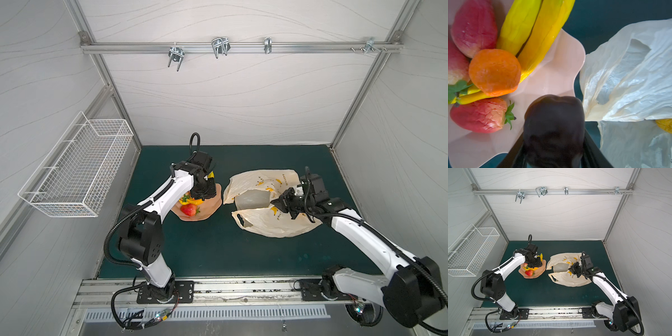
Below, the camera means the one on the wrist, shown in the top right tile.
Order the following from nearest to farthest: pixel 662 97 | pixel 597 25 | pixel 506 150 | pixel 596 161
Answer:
pixel 596 161
pixel 662 97
pixel 506 150
pixel 597 25

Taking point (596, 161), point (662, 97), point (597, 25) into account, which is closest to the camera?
point (596, 161)

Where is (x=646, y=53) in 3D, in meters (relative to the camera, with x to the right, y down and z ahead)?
(0.103, -0.034, 0.120)

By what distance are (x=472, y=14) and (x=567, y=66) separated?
130 millimetres

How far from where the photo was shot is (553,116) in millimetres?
75

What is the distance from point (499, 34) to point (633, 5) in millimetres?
273

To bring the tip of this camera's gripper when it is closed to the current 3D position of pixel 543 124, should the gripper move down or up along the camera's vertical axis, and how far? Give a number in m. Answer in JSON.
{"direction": "up", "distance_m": 0.019}

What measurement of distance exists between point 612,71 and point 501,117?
0.583 feet

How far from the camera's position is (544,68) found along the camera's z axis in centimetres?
17.4

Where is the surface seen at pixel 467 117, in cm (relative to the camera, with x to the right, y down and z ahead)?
(-12.7, 4.3, 12.0)

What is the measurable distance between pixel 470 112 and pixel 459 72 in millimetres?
56

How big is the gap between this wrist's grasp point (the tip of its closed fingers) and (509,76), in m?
0.08

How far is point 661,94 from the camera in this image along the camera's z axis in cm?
12.7

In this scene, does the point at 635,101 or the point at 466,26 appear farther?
the point at 635,101

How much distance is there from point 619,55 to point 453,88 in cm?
20.6

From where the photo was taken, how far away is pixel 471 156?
5.22 inches

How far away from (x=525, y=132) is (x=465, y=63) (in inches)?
4.12

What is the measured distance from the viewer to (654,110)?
13.4 centimetres

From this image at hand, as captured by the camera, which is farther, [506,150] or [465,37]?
[506,150]

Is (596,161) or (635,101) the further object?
(635,101)

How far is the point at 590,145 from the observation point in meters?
0.08

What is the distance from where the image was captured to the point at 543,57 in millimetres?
141

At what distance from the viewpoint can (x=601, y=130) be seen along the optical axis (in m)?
0.28

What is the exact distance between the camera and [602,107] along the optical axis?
0.14m

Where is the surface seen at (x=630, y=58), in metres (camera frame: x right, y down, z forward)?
(0.090, -0.031, 0.129)

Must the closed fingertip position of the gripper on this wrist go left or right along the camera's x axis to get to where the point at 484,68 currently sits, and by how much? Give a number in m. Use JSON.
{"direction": "left", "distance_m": 0.072}

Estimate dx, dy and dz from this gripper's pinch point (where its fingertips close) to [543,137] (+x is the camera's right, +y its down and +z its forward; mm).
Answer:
(-5, -11, -23)
